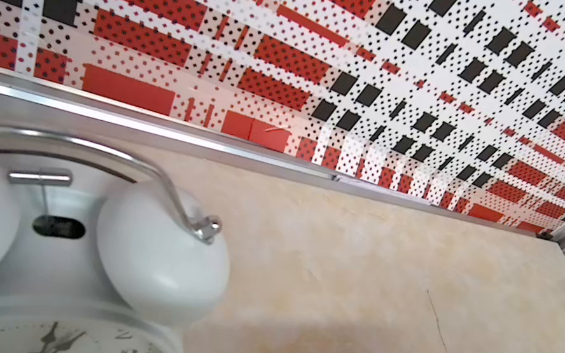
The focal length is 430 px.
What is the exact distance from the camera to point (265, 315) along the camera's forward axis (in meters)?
0.30

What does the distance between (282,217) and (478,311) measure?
240 millimetres

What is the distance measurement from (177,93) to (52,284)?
280mm

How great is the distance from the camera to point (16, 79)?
34.4 centimetres

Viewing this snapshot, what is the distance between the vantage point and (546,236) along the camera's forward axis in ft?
2.20

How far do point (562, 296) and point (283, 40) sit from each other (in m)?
0.49

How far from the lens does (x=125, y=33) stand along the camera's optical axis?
0.35 metres

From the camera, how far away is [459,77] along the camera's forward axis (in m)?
0.43

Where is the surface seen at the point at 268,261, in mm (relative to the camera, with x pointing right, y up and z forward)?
(-10, -62, 328)

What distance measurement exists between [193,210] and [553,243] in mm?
667

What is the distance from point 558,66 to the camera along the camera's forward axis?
0.43 meters

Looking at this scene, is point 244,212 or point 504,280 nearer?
point 244,212

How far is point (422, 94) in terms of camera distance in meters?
0.44

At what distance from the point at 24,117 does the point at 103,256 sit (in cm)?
23.9

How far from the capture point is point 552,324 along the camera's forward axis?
19.27 inches

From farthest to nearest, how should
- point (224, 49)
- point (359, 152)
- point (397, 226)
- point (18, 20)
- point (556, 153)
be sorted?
point (556, 153) → point (359, 152) → point (397, 226) → point (224, 49) → point (18, 20)

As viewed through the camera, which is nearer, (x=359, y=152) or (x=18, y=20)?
(x=18, y=20)

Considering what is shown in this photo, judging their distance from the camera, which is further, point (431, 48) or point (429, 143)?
point (429, 143)

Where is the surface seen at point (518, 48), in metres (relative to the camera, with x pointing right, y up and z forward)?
(0.228, 0.113, 0.414)

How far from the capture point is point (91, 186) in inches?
5.85

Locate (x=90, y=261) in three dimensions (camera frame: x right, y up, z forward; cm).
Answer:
(-6.1, -2.6, 14.1)

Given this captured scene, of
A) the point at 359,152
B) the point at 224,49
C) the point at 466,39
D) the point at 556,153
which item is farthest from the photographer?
the point at 556,153

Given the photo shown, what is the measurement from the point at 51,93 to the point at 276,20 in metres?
0.18
